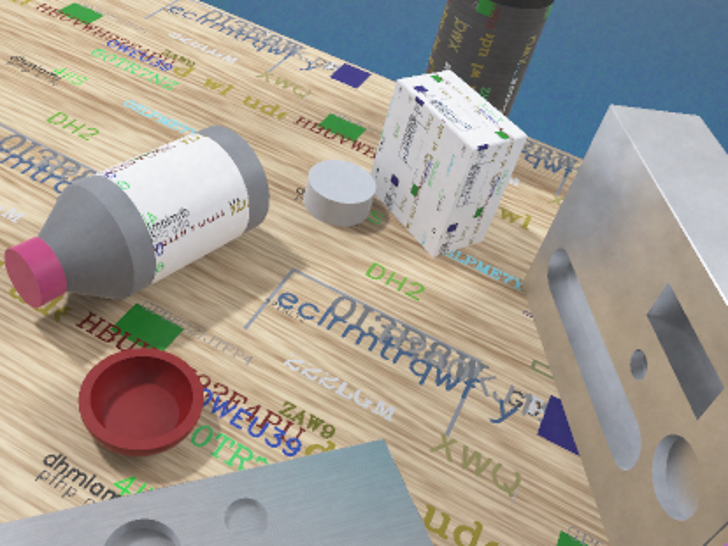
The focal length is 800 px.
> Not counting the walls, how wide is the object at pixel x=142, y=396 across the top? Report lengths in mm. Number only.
43
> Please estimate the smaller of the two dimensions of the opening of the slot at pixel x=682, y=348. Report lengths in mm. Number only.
20
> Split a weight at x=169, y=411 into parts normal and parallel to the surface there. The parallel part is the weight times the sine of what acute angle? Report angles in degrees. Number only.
2
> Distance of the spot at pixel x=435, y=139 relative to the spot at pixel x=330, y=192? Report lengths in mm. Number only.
70
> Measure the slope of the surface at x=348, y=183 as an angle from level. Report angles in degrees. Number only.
0
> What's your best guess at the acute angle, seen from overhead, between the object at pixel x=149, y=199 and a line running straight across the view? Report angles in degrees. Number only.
50
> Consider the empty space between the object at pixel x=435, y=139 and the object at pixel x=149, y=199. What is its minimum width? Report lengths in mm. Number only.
91
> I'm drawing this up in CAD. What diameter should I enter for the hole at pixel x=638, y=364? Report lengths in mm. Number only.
13
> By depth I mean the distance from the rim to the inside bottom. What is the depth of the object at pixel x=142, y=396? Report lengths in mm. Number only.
13
